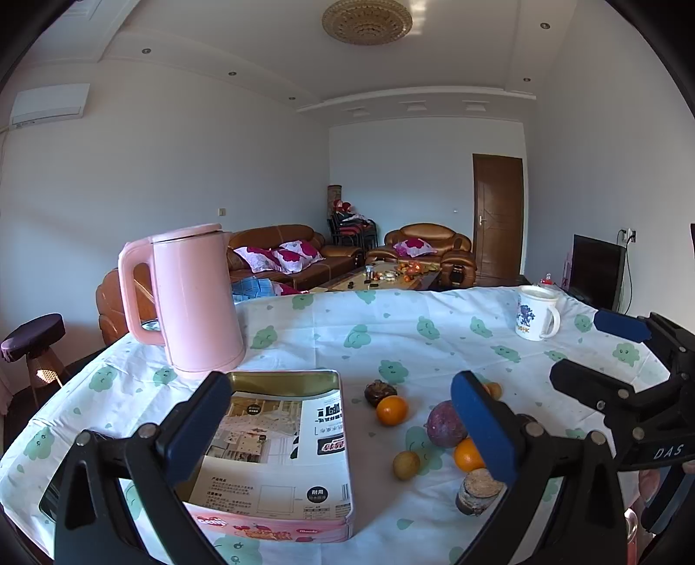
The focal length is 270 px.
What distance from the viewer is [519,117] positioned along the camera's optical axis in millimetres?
2786

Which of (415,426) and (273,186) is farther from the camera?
(273,186)

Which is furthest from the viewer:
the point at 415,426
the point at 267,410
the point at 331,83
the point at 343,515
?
the point at 331,83

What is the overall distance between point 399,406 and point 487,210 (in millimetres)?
4383

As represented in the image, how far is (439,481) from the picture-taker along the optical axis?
194mm

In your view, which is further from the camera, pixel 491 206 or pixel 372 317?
pixel 491 206

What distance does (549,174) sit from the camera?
7.814ft

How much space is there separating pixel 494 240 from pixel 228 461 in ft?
14.855

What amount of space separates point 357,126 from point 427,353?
16.127 feet

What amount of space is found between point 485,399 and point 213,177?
312.7 centimetres

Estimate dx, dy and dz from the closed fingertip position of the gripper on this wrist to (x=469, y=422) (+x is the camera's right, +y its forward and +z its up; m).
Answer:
(0.051, -0.044, -0.014)

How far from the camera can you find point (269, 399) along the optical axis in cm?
32.1

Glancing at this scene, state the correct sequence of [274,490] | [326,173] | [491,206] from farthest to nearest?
[326,173] > [491,206] > [274,490]

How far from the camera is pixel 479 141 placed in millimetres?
3374

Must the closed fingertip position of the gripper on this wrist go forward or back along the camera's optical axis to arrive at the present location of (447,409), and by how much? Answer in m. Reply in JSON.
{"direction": "forward", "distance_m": 0.101}

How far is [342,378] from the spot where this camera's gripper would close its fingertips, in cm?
25.7

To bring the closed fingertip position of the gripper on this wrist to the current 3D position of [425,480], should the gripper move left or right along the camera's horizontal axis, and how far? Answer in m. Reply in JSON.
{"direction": "right", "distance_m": 0.081}

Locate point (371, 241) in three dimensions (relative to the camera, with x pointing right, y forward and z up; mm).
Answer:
(518, 4344, 930)

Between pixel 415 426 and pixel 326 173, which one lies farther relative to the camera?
pixel 326 173

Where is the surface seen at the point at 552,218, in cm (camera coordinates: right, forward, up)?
(272.3, 249.0, 101.3)

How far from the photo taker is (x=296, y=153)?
12.169ft

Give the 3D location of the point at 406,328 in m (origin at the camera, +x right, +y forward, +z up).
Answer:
(0.131, 0.511, -0.061)

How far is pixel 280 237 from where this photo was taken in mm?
3217

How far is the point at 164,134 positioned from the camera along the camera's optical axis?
5.963 feet

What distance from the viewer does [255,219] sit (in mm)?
3178

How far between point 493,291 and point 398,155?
4.251 meters

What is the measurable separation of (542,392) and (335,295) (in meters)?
0.428
